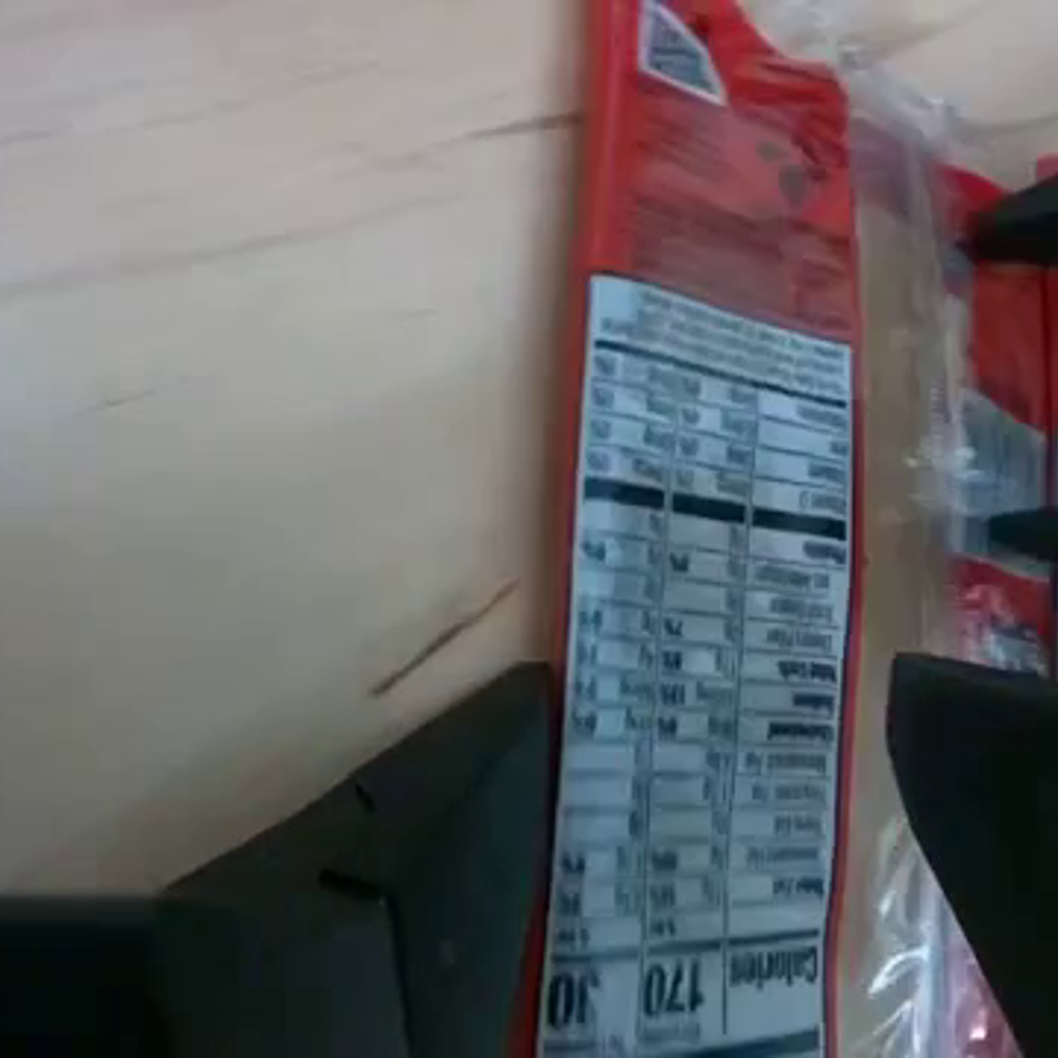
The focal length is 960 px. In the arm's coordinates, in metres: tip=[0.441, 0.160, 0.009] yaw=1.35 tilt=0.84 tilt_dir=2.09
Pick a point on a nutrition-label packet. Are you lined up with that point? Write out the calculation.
Nutrition-label packet: at (689, 886)
Spot straight below the gripper: (692, 705)
Offset right in the picture ≈ 0.000 m
Offset up in the picture ≈ -0.020 m
Picture right, in the arm's axes = (cos(yaw), sin(yaw)) = (cos(1.35), sin(1.35)) = (0.219, 0.976)
Picture up, in the arm's axes = (-sin(yaw), cos(yaw)) = (-0.976, 0.219)
Move = offset right · picture right + offset up · picture up = 0.000 · (0.219, 0.976) + (-0.020) · (-0.976, 0.219) = (0.020, -0.004) m
New position = tip + move = (0.441, 0.160) + (0.020, -0.004) = (0.461, 0.156) m
Distance to move = √(0.020² + (-0.004)²) = 0.02040 m
Lined up (within 0.02 m)? 0.02040 ≥ 0.02, so no
